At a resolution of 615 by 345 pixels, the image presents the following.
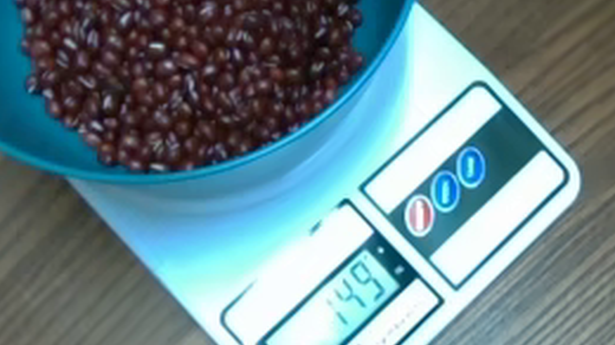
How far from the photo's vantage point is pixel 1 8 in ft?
0.986

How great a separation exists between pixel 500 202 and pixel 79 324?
0.577 ft

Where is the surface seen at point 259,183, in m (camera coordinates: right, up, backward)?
(-0.017, -0.005, -0.290)

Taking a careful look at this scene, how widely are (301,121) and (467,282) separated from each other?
0.291 ft

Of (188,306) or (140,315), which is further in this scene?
(140,315)

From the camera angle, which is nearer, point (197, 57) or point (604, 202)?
point (197, 57)

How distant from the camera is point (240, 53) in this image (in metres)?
0.285

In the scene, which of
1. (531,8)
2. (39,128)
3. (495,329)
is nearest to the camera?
(39,128)

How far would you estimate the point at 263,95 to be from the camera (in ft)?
0.932

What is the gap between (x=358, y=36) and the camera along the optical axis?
29.7cm

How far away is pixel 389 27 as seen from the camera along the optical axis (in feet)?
0.900

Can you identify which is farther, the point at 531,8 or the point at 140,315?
the point at 531,8

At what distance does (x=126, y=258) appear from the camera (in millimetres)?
324

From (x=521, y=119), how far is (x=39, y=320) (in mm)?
211

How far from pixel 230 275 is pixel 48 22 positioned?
0.372 feet

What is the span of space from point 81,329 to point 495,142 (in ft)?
0.599

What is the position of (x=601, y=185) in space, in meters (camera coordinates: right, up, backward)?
(0.125, -0.005, -0.316)

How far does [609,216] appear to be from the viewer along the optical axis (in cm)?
31.1

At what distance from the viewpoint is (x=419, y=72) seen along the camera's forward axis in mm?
314

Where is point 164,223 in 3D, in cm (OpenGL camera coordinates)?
(-5.4, -2.0, -30.5)

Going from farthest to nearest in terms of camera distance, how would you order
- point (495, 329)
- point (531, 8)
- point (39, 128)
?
point (531, 8), point (495, 329), point (39, 128)

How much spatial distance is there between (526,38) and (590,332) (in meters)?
0.132

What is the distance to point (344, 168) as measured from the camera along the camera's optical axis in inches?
11.97
